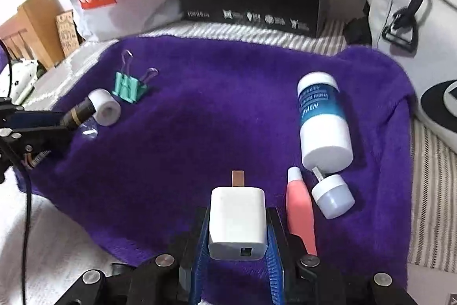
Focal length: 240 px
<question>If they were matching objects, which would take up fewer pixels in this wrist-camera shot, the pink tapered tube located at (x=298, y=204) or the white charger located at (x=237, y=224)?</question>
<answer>The pink tapered tube</answer>
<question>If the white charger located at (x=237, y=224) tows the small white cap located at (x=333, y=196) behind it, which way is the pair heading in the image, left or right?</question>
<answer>Left</answer>
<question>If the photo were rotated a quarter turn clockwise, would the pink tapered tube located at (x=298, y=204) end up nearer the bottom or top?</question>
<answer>Bottom</answer>
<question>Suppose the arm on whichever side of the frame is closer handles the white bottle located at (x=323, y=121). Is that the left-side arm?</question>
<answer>No</answer>
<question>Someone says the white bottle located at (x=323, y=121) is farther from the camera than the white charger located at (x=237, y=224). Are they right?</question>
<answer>Yes</answer>
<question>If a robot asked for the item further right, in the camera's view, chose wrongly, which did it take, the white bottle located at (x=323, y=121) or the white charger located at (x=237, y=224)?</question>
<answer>The white charger</answer>
